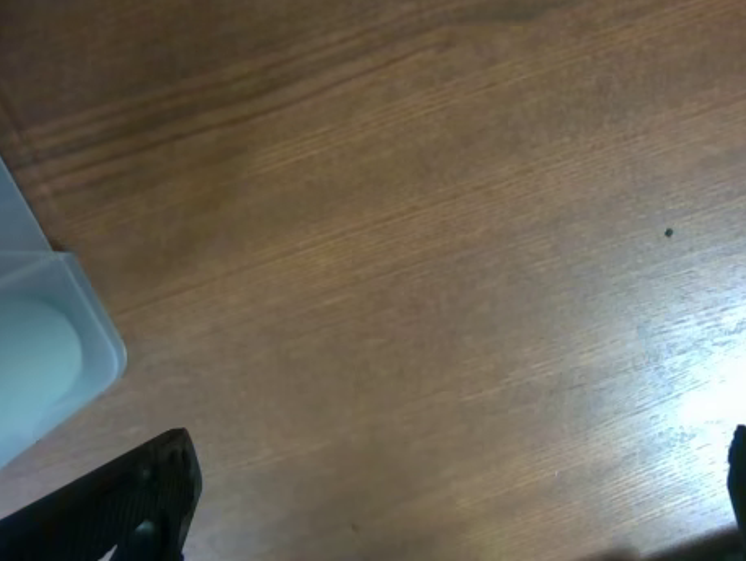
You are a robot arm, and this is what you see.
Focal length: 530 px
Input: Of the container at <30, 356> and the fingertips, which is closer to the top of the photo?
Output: the container at <30, 356>
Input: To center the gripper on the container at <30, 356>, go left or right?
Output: left
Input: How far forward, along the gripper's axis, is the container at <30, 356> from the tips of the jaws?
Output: 15.0cm
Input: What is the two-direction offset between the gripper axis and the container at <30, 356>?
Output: 21.6cm to the left, 8.2cm down
